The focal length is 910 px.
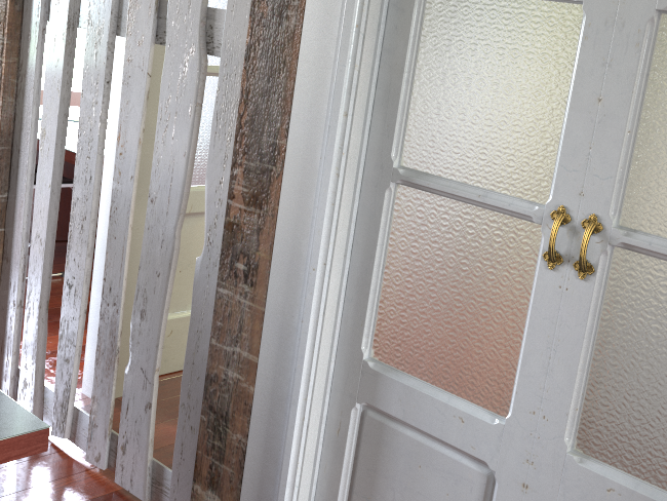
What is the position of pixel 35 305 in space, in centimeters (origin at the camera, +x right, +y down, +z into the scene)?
(-94, 17, 294)

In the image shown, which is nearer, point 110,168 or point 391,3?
point 391,3

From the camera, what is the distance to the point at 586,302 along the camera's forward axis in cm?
163

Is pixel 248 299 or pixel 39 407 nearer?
pixel 248 299

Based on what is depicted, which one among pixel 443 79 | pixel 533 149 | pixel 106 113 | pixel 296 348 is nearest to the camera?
pixel 533 149

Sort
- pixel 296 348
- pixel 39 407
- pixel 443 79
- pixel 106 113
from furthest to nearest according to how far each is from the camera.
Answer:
pixel 39 407
pixel 106 113
pixel 296 348
pixel 443 79

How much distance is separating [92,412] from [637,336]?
174 centimetres

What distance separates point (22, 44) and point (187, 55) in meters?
0.82

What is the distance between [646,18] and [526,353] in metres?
0.65

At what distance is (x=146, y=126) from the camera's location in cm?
306

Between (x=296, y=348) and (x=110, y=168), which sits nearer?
(x=296, y=348)

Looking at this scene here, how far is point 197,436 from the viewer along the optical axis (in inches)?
95.8

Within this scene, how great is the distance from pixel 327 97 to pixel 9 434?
0.94 m

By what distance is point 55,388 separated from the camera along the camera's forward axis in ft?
9.51

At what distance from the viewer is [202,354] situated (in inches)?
94.2

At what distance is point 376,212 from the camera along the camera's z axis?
6.39 feet

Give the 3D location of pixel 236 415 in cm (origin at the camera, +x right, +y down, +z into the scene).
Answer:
(-23, 40, 225)

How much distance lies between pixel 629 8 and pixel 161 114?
4.36ft

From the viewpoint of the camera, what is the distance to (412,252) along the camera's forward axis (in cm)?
191

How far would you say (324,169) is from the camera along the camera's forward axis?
6.38 feet

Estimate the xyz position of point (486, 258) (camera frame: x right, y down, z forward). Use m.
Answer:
(0.30, 0.02, 1.78)

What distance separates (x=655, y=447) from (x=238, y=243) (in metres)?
1.06

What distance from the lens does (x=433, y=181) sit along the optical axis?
1844 mm
